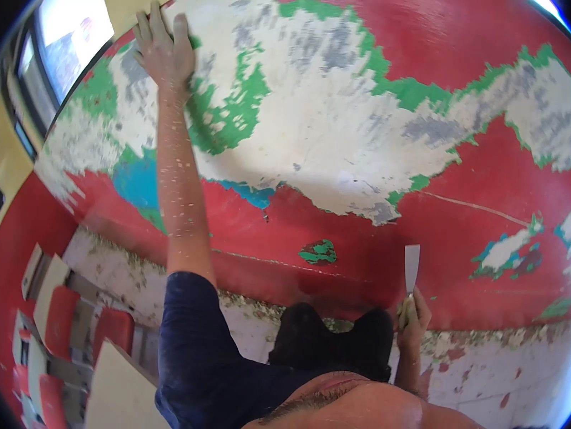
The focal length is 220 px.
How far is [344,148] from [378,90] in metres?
0.11

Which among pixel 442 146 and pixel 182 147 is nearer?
pixel 442 146

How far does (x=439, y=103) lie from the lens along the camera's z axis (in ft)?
0.65

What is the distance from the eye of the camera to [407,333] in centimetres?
33.6

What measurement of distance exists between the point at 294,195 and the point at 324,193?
2.44 inches

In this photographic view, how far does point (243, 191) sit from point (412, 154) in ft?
1.10

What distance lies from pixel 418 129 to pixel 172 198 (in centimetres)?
36.2

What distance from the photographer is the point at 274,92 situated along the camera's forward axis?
0.27 meters

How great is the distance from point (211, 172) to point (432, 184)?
0.43 metres

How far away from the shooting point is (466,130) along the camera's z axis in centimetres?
20.2

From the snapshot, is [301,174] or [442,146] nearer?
[442,146]

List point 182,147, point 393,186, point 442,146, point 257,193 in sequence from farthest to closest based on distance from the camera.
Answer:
point 257,193 → point 393,186 → point 182,147 → point 442,146

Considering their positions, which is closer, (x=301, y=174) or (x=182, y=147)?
(x=182, y=147)

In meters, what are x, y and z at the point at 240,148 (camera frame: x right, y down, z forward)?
(-0.081, -0.116, 0.372)

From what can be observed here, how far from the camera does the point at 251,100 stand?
0.29 m

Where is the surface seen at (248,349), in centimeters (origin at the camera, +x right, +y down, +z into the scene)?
(-21.0, 73.0, 102.4)

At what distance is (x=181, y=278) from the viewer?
26.2 cm

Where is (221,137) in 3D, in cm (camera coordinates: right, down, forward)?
(-11.5, -13.6, 36.2)

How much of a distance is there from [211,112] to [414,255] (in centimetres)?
45.7

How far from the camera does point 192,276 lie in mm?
269

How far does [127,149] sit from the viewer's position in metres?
0.47

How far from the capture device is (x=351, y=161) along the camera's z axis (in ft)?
1.05

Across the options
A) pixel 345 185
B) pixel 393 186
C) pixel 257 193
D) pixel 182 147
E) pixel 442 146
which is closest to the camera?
pixel 442 146
